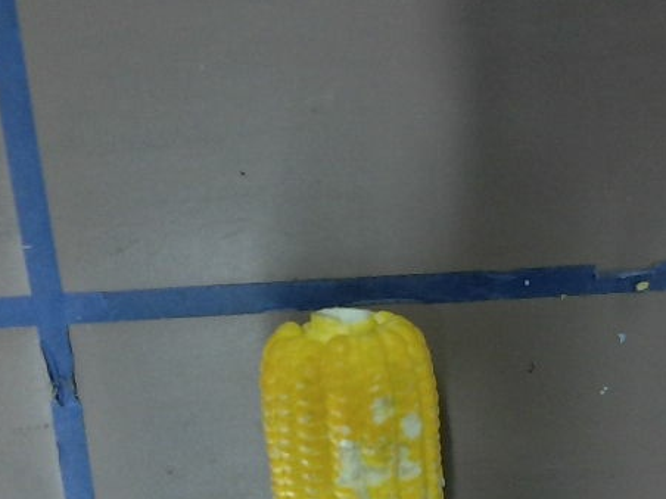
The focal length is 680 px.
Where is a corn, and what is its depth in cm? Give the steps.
Location: (346, 376)
Edge pixels: (274, 498), (441, 490)
Apparent size = √((441 − 274)² + (498 − 490)²) = 167 px
Physical size ≈ 4.8 cm
Depth = focal length × physical size ÷ apparent size = 680 × 4.8 ÷ 167 = 19.5 cm
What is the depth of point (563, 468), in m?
0.235
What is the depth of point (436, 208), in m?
0.214
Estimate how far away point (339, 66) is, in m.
0.203
